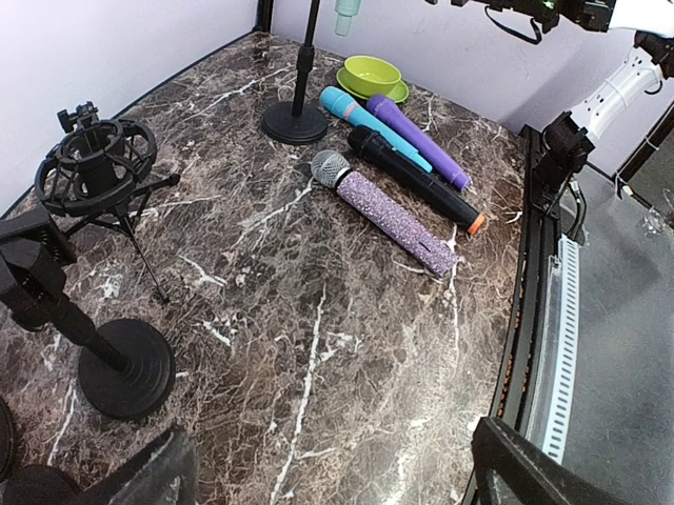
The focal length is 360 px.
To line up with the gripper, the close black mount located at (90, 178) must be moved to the right in this image.
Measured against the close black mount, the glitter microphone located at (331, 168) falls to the right in the image.
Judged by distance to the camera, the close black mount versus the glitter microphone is closer.
